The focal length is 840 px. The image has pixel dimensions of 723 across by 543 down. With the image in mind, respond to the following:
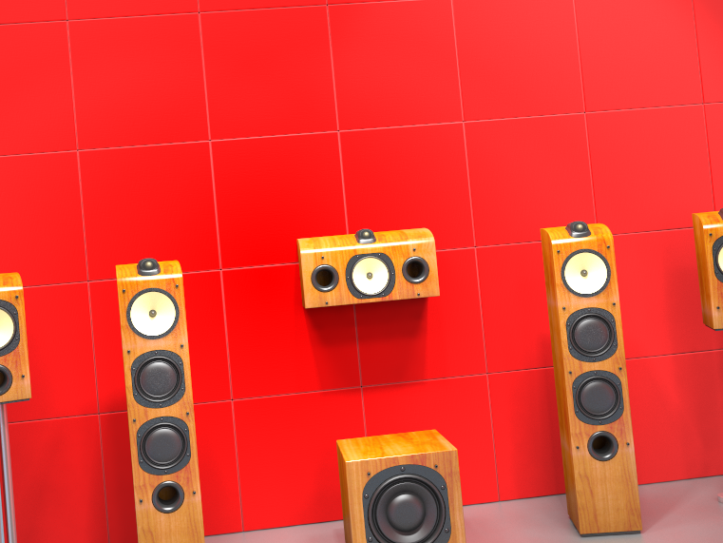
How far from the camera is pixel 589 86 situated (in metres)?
3.39

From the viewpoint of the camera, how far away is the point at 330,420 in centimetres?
327

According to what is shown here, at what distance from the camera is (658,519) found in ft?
9.73

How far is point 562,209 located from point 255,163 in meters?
1.24

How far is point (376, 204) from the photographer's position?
10.8ft

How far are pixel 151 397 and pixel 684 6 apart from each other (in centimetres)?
260

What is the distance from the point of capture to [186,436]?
268 centimetres

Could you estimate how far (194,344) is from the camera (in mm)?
3212

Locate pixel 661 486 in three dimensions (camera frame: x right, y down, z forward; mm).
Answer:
(1178, 842, 3362)

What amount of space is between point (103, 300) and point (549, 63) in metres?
1.98

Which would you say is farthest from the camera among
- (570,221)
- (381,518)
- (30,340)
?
(570,221)

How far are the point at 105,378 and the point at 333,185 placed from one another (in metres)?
1.14

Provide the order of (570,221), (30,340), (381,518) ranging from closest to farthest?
1. (381,518)
2. (30,340)
3. (570,221)

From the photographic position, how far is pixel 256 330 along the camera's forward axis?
3238mm

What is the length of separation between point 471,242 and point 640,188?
73cm

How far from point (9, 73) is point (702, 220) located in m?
2.58

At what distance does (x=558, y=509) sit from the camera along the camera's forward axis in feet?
10.4

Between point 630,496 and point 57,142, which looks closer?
point 630,496

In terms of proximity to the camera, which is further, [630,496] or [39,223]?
[39,223]

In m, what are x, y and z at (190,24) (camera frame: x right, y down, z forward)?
(-0.66, -0.96, 3.22)

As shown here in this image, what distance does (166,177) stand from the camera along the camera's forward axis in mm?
3204

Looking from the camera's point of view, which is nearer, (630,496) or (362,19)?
(630,496)

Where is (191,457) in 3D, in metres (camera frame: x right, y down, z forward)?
(-0.54, 0.59, 2.68)
